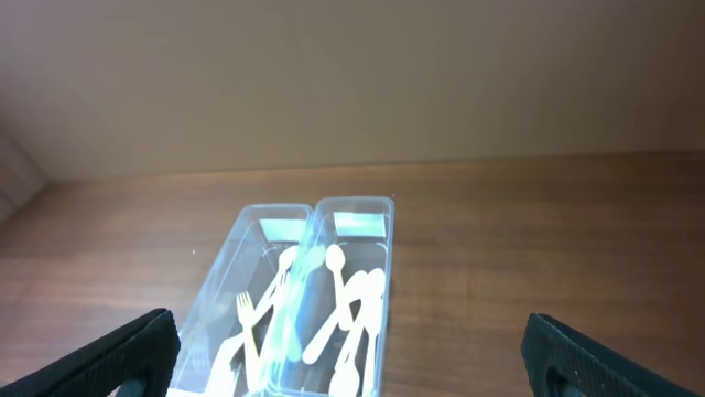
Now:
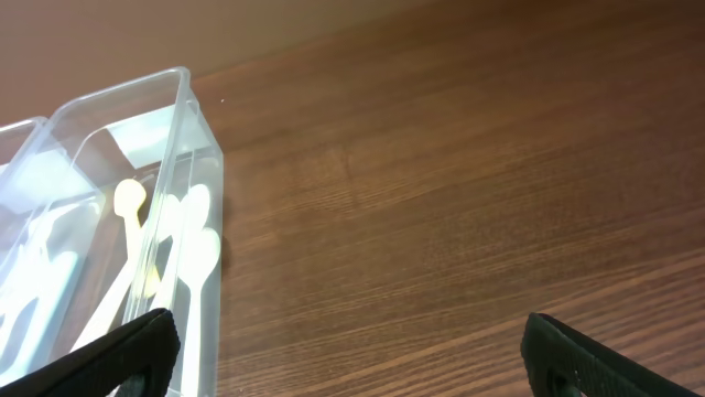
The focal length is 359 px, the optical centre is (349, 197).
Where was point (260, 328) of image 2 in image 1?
[403, 372]
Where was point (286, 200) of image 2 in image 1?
[428, 297]
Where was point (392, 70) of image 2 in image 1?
[517, 217]
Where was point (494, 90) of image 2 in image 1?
[584, 267]
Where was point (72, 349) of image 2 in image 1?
[306, 342]
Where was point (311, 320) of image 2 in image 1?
[431, 380]
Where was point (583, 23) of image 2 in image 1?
[680, 230]
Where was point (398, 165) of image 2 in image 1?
[501, 301]
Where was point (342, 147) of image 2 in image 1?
[468, 271]
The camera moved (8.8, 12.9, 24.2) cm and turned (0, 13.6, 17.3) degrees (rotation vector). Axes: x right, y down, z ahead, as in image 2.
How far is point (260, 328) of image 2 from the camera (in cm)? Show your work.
In image 1: (403, 372)
Lens distortion: small
Without the rotation = (403, 372) rotated by (0, -13.6, -17.3) degrees = (367, 357)
Parallax in x = 367 - 260 = 107 px
Pixels from centre = 367 - 349 = 18 px
Depth = (focal length * move right - pixels from centre * move ahead) / parallax = (359 * 8.8 - 18 * 24.2) / 107 = (3159.2 - 435.6) / 107 = 2723.6 / 107 = 25.5 cm
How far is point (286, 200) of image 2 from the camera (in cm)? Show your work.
In image 1: (428, 297)
Lens distortion: small
Without the rotation = (428, 297) rotated by (0, -13.6, -17.3) degrees = (368, 279)
Parallax in x = 368 - 286 = 82 px
Pixels from centre = 368 - 349 = 19 px
Depth = (focal length * move right - pixels from centre * move ahead) / parallax = (359 * 8.8 - 19 * 24.2) / 82 = (3159.2 - 459.8) / 82 = 2699.4 / 82 = 32.9 cm
